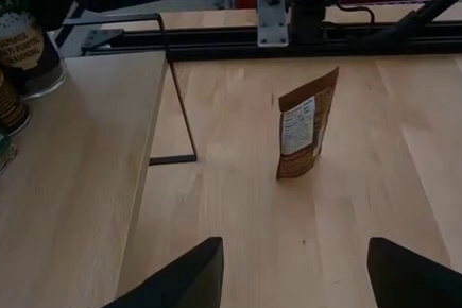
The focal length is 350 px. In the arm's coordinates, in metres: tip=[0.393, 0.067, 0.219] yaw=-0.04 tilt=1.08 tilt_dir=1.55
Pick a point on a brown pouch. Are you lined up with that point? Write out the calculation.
Brown pouch: at (303, 125)
Going straight down, the gripper lands: below the picture
Offset right in the picture ~ 0.024 m
Offset up in the picture ~ 0.231 m
Picture right, in the arm's axes = (cos(yaw), sin(yaw)) = (cos(-0.04), sin(-0.04)) = (0.999, -0.040)
Picture up, in the arm's axes = (-sin(yaw), cos(yaw)) = (0.040, 0.999)
Move = offset right * picture right + offset up * picture up = 0.024 * (0.999, -0.040) + 0.231 * (0.040, 0.999) = (0.033, 0.230) m
Target = tip + move = (0.393, 0.067) + (0.033, 0.230) = (0.426, 0.297) m
Length of the move = sqrt(0.033**2 + 0.230**2) = 0.232 m
Lined up (within 0.02 m)? 0.232 >= 0.02, so no
